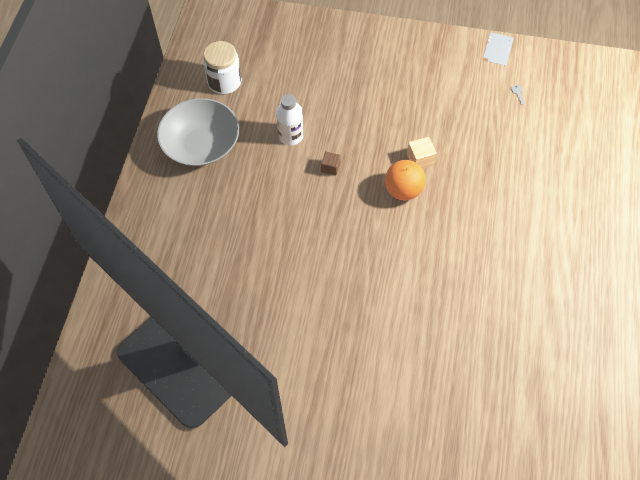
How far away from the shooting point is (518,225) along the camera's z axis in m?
1.603

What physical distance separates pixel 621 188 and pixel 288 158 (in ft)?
2.256

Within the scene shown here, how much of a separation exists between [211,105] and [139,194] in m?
0.246

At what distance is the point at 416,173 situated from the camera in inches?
62.19

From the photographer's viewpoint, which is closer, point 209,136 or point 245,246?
point 245,246

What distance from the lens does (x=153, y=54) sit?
2103 mm

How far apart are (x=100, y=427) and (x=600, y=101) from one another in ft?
4.028

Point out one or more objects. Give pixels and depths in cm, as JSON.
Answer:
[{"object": "monitor", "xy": [175, 316], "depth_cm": 119.8}]

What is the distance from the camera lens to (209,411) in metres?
1.419

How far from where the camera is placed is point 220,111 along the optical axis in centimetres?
170.7

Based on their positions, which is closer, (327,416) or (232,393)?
(232,393)

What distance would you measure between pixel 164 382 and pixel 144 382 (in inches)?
1.42

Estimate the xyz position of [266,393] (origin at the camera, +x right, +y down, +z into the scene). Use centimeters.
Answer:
(-7.2, 20.6, 107.6)

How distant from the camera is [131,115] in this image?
2.018 meters

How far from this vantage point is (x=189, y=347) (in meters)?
1.308

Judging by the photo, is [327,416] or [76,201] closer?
[76,201]

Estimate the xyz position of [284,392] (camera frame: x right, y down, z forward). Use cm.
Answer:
(-6.4, 27.5, 144.5)

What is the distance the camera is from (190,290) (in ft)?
5.061
